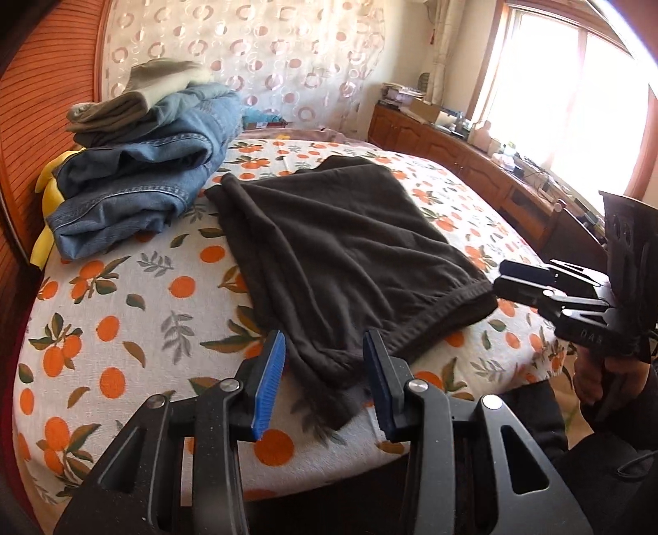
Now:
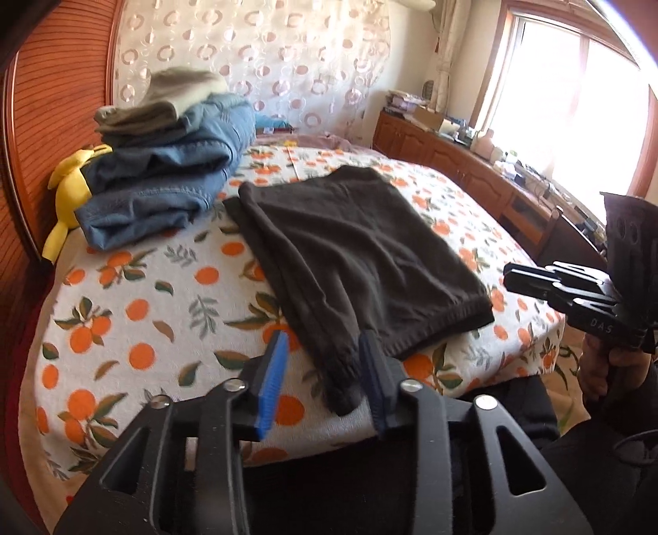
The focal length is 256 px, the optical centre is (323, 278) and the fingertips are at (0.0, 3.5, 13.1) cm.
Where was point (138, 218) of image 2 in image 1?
[109, 223]
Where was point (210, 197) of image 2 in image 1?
[189, 196]
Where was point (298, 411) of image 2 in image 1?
[287, 449]
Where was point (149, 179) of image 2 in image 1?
[121, 178]
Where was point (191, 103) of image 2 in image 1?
[165, 93]
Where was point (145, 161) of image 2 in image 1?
[116, 159]
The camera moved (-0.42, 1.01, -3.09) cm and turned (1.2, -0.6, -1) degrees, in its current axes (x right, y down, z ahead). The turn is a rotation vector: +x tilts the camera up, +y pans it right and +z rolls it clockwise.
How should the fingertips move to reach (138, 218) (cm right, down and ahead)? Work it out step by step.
In image 1: (109, 223)
Lens distortion: too large to triangulate
Depth by eye ≈ 19.2 cm
Right of the camera ≈ -17.6 cm
Down from the camera ≈ -5.7 cm
From the fingertips = (right, down, depth) − fingertips = (-17.6, -5.7, 19.2) − (0.0, 3.5, 13.1) = (-17.6, -9.2, 6.1) cm
Would the fingertips close on that exact spot? no
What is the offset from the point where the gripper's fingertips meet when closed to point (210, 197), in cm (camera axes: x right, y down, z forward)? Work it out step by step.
In image 1: (189, 196)
Lens distortion: too large to triangulate
Depth by eye ≈ 24.7 cm
Right of the camera ≈ -12.2 cm
Down from the camera ≈ -8.7 cm
From the fingertips = (right, down, depth) − fingertips = (-12.2, -8.7, 24.7) − (0.0, 3.5, 13.1) = (-12.2, -12.2, 11.6) cm
Would the fingertips close on that exact spot? no
